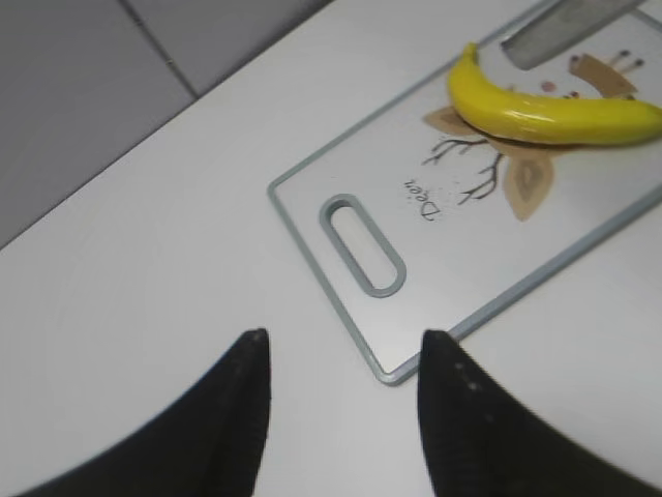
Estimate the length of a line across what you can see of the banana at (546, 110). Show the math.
True span ≈ 15.8 cm
Edges: (447, 77), (635, 141)
Span in pixels = √((635 - 447)² + (141 - 77)²) = 199 px
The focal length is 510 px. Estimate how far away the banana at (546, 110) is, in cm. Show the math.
Distance from the camera = focal length × true span / span in pixels = 510 × 15.8 / 199 = 40.5 cm
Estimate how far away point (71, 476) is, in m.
0.07
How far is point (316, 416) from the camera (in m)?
0.39
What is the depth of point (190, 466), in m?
0.07
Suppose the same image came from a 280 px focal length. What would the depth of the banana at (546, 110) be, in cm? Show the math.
Distance from the camera = focal length × true span / span in pixels = 280 × 15.8 / 199 = 22.2 cm
